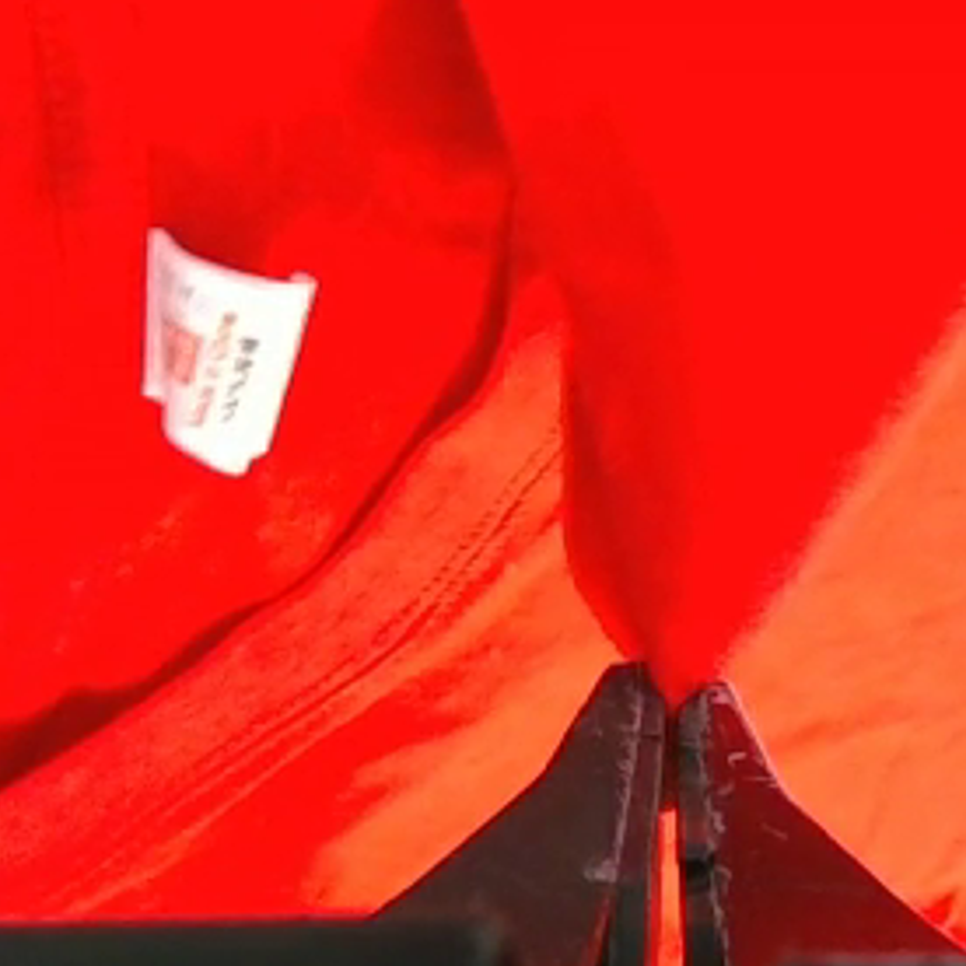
Prompt: Which lateral direction should the white neck label be displaced in so that it is horizontally centred in the frame, the camera remaining stationary?
Response: Right

Prompt: Is the 0.94 centimeters opening of the gripper wide enough for the white neck label? True or false?
Response: False

